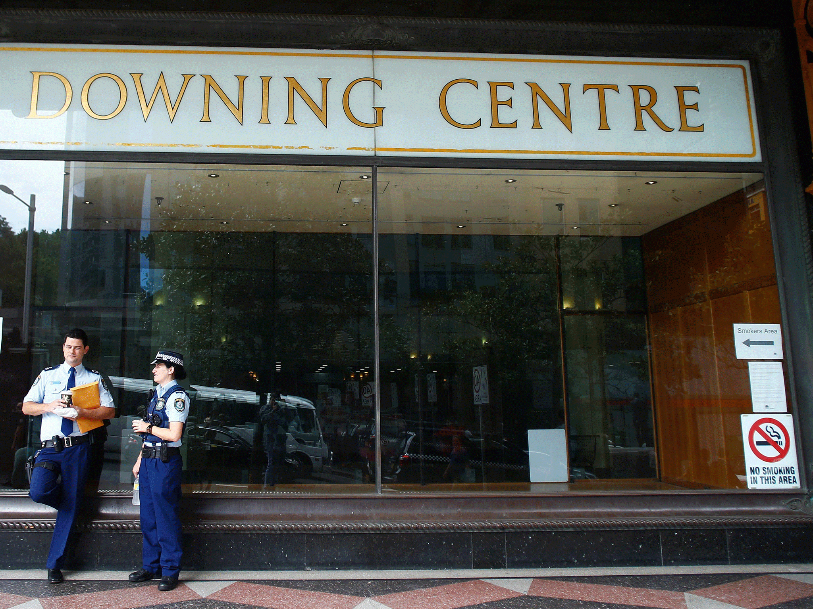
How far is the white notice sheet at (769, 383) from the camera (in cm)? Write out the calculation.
Endpoints: (765, 361), (770, 412)
True size ≈ 38.2 cm
Size in the image = √((770 - 765)² + (412 - 361)²) = 51 px
Focal length ≈ 590 px
Depth = focal length × true size / size in the image = 590 × 38.2 / 51 = 441.9 cm
